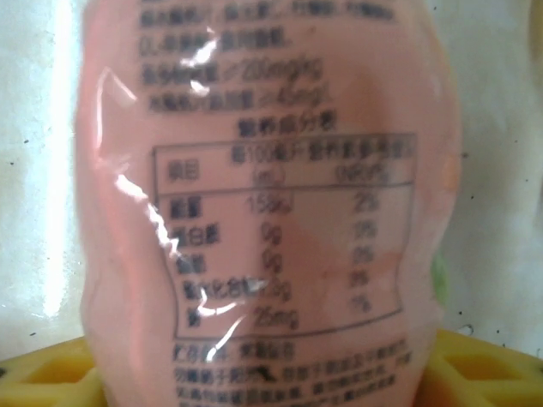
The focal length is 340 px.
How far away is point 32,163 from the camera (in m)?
0.091

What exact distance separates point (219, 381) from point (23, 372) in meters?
0.043

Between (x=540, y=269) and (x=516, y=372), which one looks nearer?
(x=516, y=372)

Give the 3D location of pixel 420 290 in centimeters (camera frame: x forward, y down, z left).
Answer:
(6.0, 1.6, -2.7)

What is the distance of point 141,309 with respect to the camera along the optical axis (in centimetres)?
5.1

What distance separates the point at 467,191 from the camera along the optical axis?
11.2 cm

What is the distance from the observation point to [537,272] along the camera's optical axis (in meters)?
0.121

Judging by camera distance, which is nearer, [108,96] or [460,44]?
[108,96]

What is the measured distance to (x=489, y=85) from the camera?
0.107 meters

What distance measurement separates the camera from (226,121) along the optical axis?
47 mm

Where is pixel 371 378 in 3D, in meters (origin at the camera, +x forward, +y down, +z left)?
(0.053, 0.028, -0.016)

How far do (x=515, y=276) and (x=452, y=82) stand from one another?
0.073 meters

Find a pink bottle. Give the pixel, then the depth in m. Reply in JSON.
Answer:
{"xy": [263, 194], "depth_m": 0.047}

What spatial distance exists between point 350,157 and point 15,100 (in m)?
0.090

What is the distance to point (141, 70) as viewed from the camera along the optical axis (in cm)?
4.9

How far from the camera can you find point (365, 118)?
0.167 feet

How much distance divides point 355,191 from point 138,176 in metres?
0.032

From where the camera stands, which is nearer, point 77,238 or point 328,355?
point 328,355
